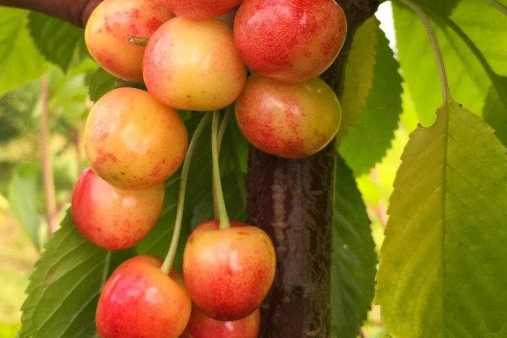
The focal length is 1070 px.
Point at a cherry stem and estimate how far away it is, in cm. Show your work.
Position in the image: (183, 195)
Endpoints: (166, 273), (207, 112)
Apparent span = √((207 - 166)² + (273 - 112)²) = 166 px
Actual span ≈ 3.8 cm
Depth = focal length × actual span / apparent span = 1070 × 3.8 / 166 = 24.5 cm
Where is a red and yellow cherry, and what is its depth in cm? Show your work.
Position in the image: (289, 31)
Endpoints: (234, 29), (346, 34)
Apparent span = √((346 - 234)² + (34 - 29)²) = 112 px
Actual span ≈ 2.2 cm
Depth = focal length × actual span / apparent span = 1070 × 2.2 / 112 = 21.0 cm
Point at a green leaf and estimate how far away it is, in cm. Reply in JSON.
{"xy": [73, 333], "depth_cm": 26.7}
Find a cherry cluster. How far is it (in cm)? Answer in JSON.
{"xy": [162, 141], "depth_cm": 22.7}
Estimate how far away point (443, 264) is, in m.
0.236
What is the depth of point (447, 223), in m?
0.236
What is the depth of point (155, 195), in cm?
24.2
